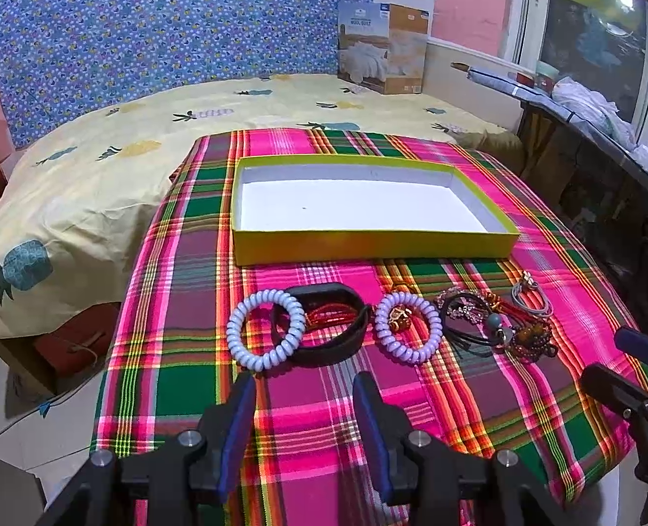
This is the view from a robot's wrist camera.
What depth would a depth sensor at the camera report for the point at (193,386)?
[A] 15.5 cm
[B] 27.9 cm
[A]
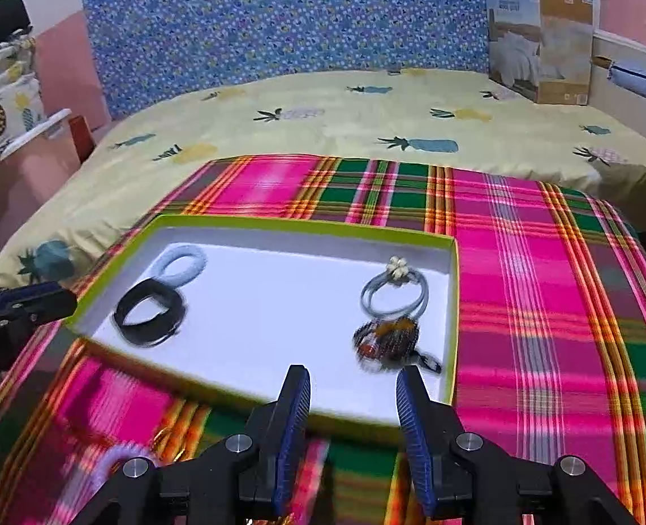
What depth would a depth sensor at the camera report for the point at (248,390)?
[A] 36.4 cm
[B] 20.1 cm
[B]
